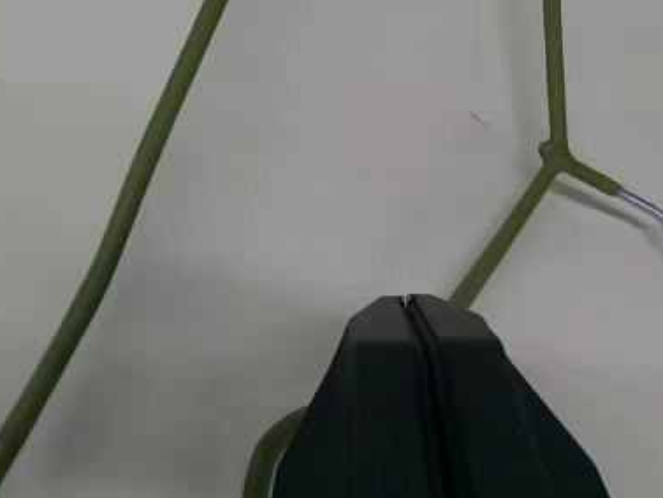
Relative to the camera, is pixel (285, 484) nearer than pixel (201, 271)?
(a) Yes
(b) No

(a) Yes

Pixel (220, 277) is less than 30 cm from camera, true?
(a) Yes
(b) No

(a) Yes

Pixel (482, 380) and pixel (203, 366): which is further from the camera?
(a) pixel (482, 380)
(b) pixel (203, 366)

(b) pixel (203, 366)

